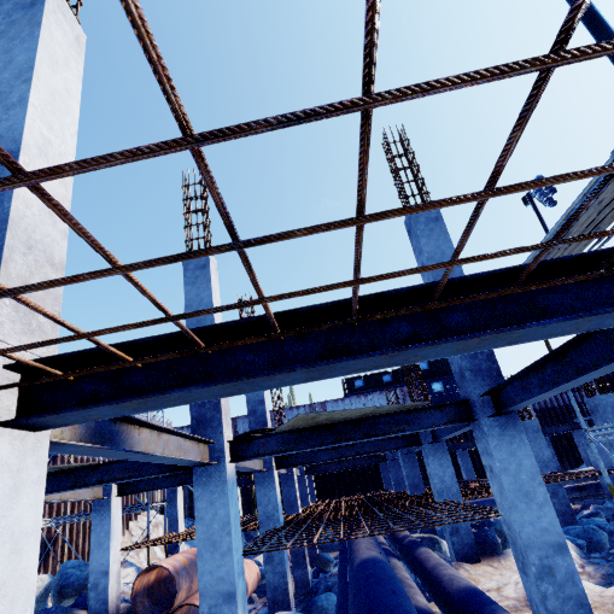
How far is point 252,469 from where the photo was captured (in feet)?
31.2

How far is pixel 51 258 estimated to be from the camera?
3016 millimetres

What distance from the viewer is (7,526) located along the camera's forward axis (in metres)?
2.10

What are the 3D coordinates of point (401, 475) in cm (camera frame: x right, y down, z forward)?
(480, 876, 1977)

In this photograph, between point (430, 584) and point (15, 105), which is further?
point (430, 584)

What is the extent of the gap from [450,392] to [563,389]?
28218 millimetres

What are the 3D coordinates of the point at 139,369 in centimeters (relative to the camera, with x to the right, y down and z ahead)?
(-107, 40, 239)

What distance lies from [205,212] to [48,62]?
553 centimetres

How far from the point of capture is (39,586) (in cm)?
1050

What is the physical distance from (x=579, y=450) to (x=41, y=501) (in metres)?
35.7

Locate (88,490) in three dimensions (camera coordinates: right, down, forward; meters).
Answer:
(-6.31, 5.31, 10.62)

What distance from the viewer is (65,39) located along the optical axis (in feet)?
13.1

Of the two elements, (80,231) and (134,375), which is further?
(134,375)

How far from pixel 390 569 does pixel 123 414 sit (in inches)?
166

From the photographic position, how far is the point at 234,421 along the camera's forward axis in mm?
33552

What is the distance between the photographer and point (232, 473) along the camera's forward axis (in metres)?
6.81

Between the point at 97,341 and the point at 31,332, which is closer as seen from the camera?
the point at 97,341

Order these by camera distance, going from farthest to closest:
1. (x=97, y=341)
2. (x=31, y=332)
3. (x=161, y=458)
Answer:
(x=161, y=458) → (x=31, y=332) → (x=97, y=341)

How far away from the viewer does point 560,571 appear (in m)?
5.58

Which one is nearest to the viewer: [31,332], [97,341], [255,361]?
[97,341]

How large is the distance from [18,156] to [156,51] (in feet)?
9.51

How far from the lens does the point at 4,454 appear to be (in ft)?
7.18

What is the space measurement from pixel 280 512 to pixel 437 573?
17.3 ft
